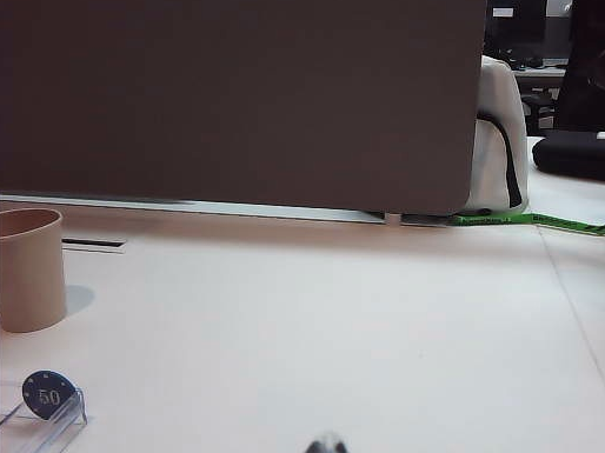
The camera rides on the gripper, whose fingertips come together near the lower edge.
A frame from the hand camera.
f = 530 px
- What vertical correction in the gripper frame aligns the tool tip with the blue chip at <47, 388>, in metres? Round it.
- 0.19 metres down
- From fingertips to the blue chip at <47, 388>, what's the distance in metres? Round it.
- around 0.33 metres
